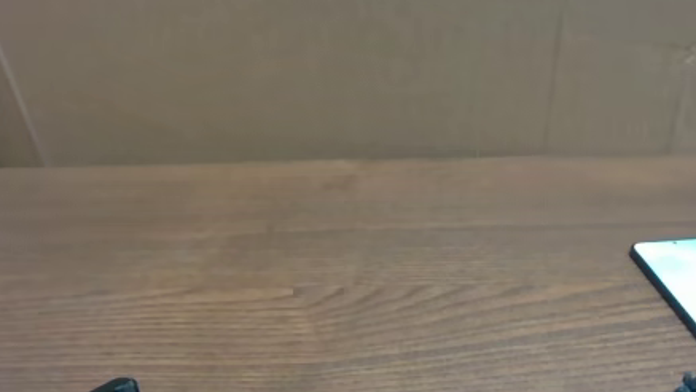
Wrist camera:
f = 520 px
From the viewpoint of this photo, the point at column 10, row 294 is 17.0in away.
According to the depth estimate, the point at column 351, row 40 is 22.4in from the camera.
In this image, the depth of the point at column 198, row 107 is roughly 24.9in.
